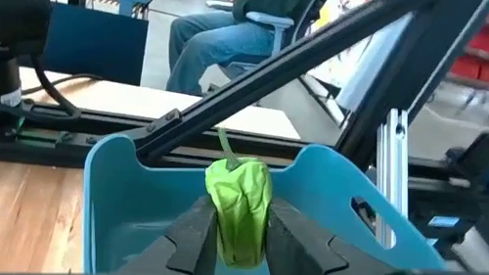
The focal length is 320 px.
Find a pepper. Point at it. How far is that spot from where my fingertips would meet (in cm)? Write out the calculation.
Where the fingertips would meet: at (243, 212), depth ≈ 11.0 cm
Pepper: at (239, 210), depth ≈ 9.6 cm
Forward = object depth − fingertip depth = 9.6 − 11.0 = -1.4 cm
Right of the fingertips ≈ -0.3 cm
Down from the fingertips ≈ -0.3 cm
Total distance = √(forward² + right² + down²) = √((-1.4)² + (-0.3)² + (-0.3)²) = 1.5 cm
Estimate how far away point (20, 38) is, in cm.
23.1
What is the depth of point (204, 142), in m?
0.350
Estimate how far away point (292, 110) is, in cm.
281.7
